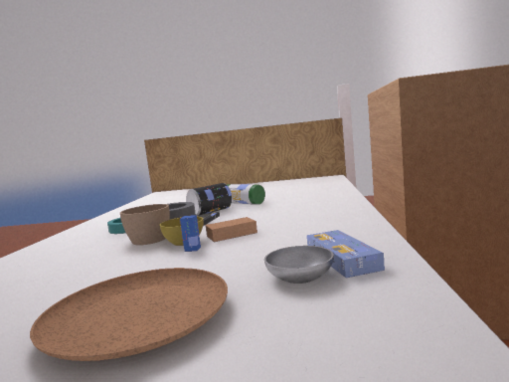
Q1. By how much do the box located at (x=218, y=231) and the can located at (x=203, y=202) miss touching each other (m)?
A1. 0.205 m.

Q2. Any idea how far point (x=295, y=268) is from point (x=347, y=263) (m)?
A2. 0.074 m.

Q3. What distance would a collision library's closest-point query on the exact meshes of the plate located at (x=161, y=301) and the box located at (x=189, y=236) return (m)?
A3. 0.139 m.

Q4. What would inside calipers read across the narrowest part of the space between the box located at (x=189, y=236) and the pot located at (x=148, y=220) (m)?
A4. 0.090 m.

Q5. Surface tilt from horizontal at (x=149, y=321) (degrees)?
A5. 0 deg.

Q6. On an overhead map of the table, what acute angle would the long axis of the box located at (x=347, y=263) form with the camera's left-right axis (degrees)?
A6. 77 deg.

